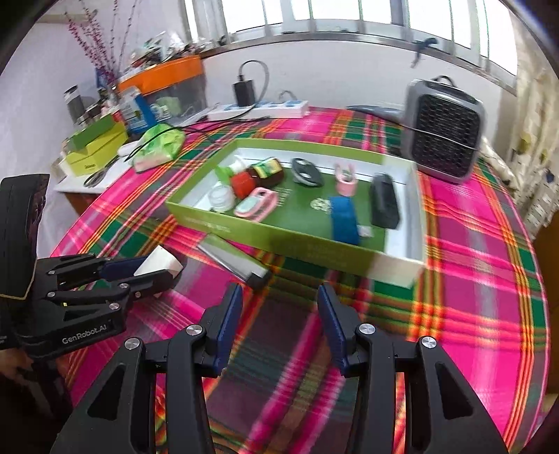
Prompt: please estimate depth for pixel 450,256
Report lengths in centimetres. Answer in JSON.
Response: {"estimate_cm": 15.4}

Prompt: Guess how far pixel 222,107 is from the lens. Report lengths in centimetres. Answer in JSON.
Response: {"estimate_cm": 48.9}

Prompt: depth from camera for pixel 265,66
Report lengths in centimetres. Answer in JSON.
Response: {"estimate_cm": 51.0}

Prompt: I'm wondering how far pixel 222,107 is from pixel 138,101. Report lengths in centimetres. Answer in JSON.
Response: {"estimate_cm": 28.7}

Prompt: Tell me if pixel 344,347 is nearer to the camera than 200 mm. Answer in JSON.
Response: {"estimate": true}

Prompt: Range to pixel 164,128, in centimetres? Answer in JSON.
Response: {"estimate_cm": 37.8}

